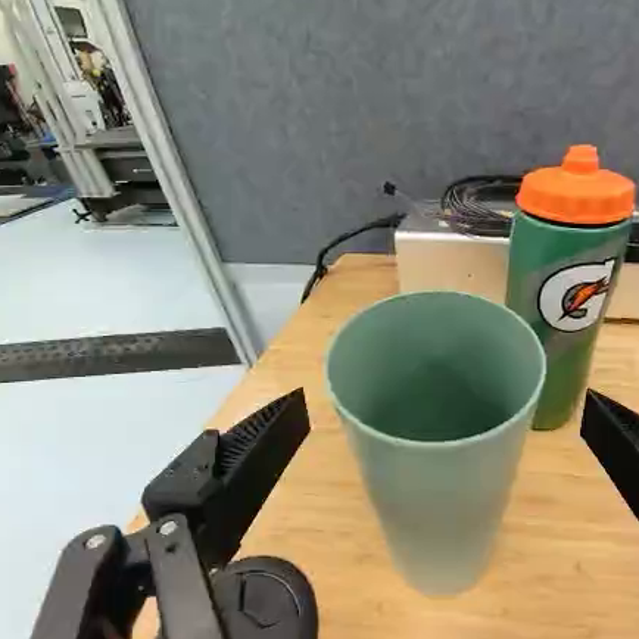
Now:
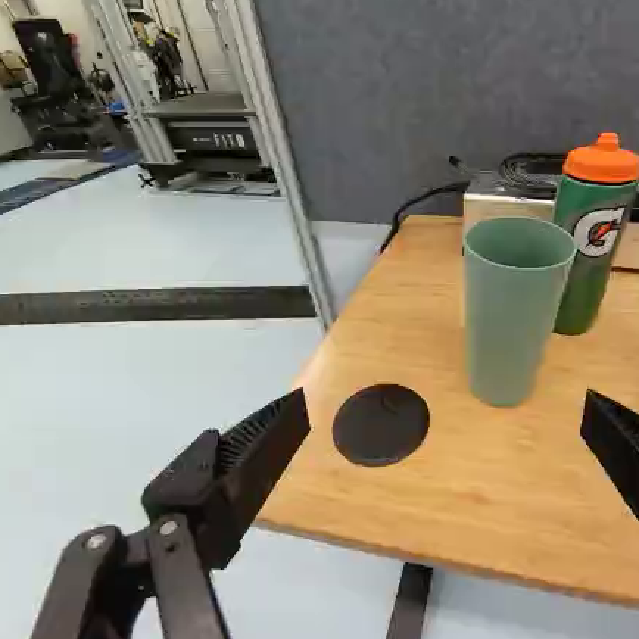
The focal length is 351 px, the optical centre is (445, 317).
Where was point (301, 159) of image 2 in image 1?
[205, 192]
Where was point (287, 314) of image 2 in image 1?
[230, 361]
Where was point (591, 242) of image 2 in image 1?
[567, 312]
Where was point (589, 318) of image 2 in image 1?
[570, 409]
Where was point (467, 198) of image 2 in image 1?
[400, 237]
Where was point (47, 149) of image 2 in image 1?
out of view
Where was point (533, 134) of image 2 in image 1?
[484, 154]
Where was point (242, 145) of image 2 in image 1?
hidden
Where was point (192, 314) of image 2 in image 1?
[117, 367]
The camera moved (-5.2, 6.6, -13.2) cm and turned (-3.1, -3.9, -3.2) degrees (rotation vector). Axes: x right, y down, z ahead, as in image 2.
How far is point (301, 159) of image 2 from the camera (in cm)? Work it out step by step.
Match in image 1: (205, 192)
Lens distortion: small
Corrected for the turn = (205, 192) rotated by (3.1, 3.9, 3.2) degrees = (241, 164)
Parallax in x = 241 - 301 = -60 px
Pixels from centre = 241 - 445 = -204 px
Depth = (focal length * move right - pixels from centre * move ahead) / parallax = (351 * (-5.2) - (-204) * (-13.2)) / (-60) = (-1825.2 - 2692.8) / (-60) = -4518 / (-60) = 75.3 cm
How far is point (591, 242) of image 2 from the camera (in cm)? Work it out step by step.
Match in image 1: (567, 312)
Lens distortion: small
Corrected for the turn = (567, 312) rotated by (3.1, 3.9, 3.2) degrees = (595, 300)
Parallax in y = 300 - 242 = 58 px
Pixels from centre = 300 - 317 = -17 px
Depth = (focal length * move down - pixels from centre * move ahead) / parallax = (351 * 6.6 - (-17) * (-13.2)) / 58 = (2316.6 - 224.4) / 58 = 2092.2 / 58 = 36.1 cm
